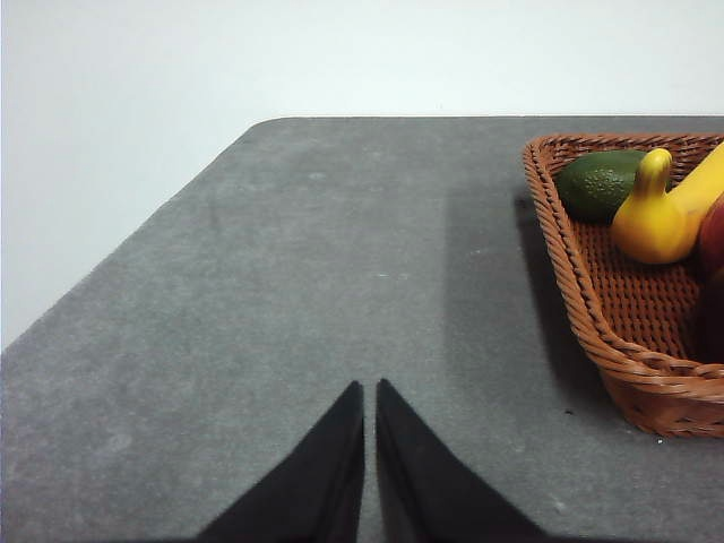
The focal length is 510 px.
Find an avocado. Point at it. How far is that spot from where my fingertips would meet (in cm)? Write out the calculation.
Where the fingertips would meet: at (374, 395), depth ~ 12.3 cm
Avocado: at (601, 180), depth ~ 38.2 cm
Ahead = object depth - fingertip depth = 38.2 - 12.3 = 25.9 cm
Right of the fingertips ~ 17.0 cm
Down from the fingertips ~ -9.8 cm
Distance = sqrt(ahead**2 + right**2 + down**2) = sqrt(25.9**2 + 17.0**2 + (-9.8)**2) = 32.5 cm
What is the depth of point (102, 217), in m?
0.83
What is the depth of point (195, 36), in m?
0.69
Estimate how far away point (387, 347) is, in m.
0.31
